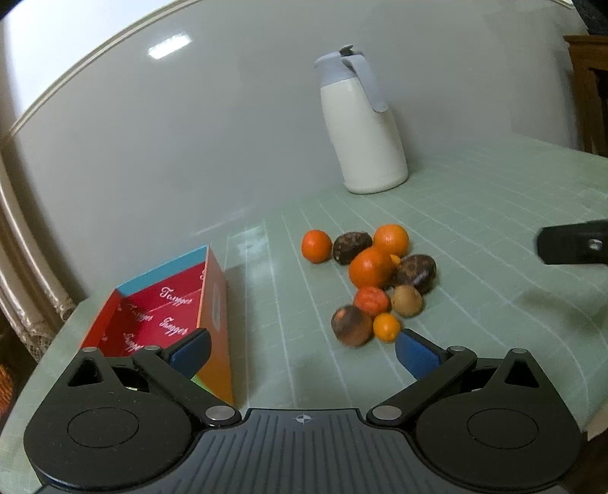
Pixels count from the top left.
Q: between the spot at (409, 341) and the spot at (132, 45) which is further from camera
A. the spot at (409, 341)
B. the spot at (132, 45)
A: B. the spot at (132, 45)
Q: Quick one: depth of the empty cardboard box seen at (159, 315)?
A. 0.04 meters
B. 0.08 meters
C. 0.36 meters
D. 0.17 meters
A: C. 0.36 meters
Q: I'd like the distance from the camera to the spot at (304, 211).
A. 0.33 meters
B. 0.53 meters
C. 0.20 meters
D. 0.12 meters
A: B. 0.53 meters
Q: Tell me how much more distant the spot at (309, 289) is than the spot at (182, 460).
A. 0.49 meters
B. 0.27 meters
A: B. 0.27 meters
